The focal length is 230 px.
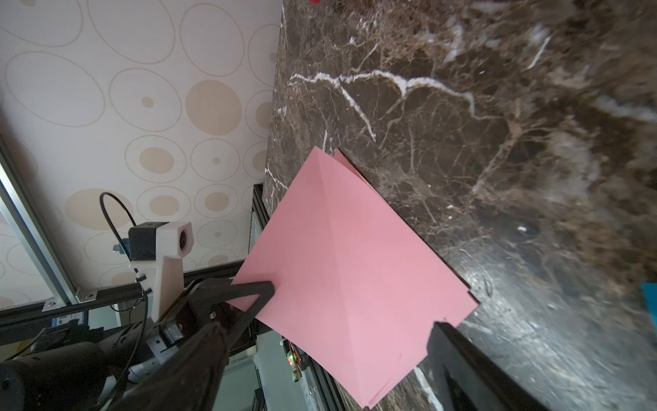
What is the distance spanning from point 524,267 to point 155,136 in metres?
0.571

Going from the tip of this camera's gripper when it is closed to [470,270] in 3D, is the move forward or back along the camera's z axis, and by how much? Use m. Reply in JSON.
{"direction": "forward", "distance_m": 0.049}

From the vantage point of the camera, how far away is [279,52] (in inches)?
15.50

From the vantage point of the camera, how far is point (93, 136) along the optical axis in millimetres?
409

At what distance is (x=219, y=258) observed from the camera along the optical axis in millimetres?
705

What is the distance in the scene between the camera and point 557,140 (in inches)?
4.17

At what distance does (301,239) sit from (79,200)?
51.7 centimetres

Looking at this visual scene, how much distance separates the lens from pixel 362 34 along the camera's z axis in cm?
21.1

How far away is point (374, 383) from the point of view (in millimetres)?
229

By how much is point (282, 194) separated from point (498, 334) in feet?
1.172

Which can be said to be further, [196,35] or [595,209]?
[196,35]

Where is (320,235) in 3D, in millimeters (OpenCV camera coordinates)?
(-5, 29, 232)

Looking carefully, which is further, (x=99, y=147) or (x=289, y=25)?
(x=99, y=147)

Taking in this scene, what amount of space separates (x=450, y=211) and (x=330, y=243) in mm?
116

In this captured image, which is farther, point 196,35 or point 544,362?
point 196,35

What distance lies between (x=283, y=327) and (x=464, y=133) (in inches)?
9.34

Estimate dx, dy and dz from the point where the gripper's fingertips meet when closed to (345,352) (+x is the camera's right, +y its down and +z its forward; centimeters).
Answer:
(2.0, 9.5, 14.9)

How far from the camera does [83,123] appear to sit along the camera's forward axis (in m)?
0.394

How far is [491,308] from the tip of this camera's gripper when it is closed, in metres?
0.105

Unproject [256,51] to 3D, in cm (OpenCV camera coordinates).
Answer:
(-13.6, -27.6, 44.5)

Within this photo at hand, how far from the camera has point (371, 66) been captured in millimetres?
204

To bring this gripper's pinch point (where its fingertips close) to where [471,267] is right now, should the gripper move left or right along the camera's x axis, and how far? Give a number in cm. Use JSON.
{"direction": "right", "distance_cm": 9.0}

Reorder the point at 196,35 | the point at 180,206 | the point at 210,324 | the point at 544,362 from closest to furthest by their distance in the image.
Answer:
the point at 210,324 → the point at 544,362 → the point at 196,35 → the point at 180,206

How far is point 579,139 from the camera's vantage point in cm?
10.0

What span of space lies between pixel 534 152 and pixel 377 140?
112 millimetres

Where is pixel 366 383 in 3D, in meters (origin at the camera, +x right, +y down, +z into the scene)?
(0.042, 0.172, 0.237)

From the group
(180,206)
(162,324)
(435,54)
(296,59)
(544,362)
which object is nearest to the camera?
(544,362)
